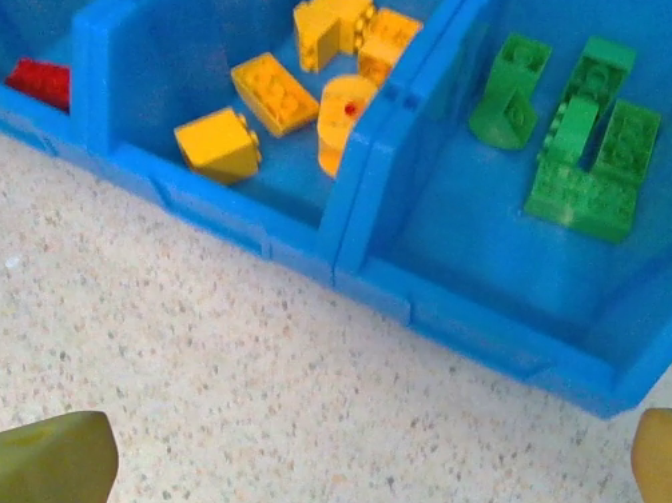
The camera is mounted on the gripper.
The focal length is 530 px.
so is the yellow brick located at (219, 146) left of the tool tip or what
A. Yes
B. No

A.

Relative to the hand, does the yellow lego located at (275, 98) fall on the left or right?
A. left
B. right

A.

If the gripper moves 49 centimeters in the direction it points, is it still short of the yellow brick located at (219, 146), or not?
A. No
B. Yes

A.

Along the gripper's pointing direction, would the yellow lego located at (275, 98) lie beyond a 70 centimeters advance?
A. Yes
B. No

B.

